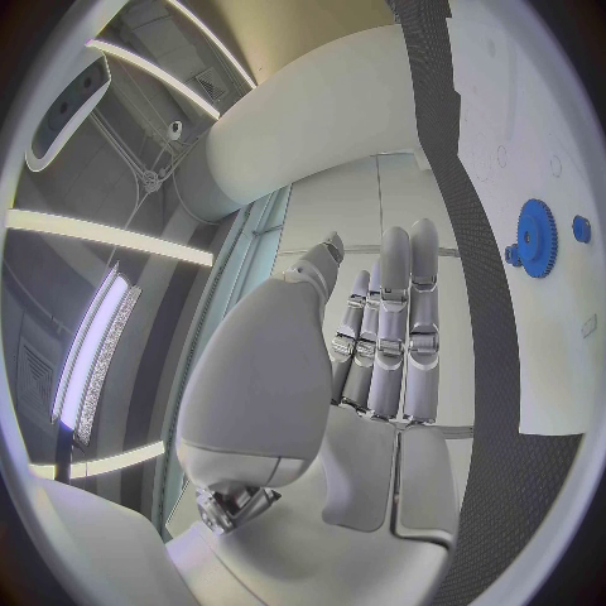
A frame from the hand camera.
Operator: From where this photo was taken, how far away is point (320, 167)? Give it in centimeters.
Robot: Depth: 116.7 cm.
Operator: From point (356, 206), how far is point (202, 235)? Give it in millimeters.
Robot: 1727 mm or so.
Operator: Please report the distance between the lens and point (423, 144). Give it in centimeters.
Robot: Depth: 37.1 cm.
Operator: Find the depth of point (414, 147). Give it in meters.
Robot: About 0.798 m from the camera.
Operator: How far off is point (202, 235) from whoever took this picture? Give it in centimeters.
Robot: Its depth is about 179.0 cm.
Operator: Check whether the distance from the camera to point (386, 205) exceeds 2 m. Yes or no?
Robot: no
